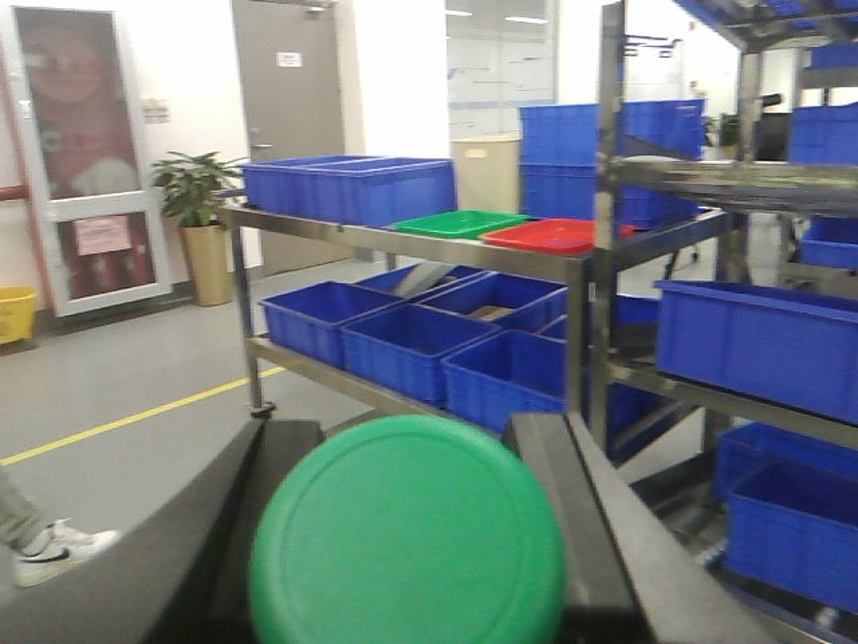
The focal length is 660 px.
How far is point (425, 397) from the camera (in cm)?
186.1
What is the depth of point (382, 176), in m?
1.950
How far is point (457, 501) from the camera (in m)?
0.075
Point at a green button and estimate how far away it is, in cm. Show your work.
Position in the image: (409, 550)
Opposite edges: (258, 529), (558, 529)
Span in pixels = 558 - 258 = 300 px
Real span ~ 3.2 cm
Distance from the camera = focal length * real span / span in pixels = 660 * 3.2 / 300 = 7.0 cm
